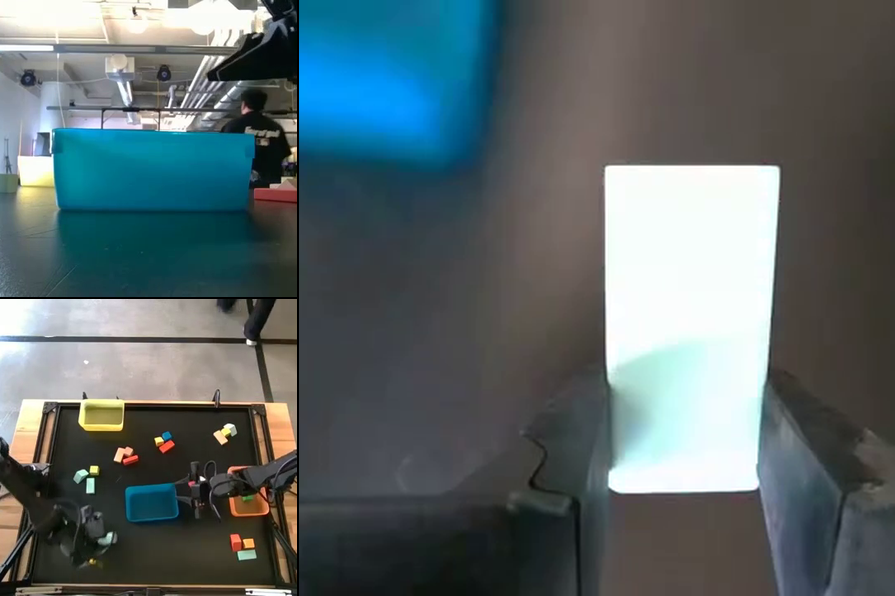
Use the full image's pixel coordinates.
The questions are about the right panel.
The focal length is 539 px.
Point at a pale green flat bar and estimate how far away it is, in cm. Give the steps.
Pixel: (690, 323)
Opposite edges: (691, 166), (691, 492)
Size in pixels = 492 - 166 = 326 px
True size ≈ 5.7 cm
Depth = focal length * true size / size in pixels = 539 * 5.7 / 326 = 9.4 cm
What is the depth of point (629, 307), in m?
0.092
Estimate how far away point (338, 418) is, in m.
0.192
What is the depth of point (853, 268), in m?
0.223
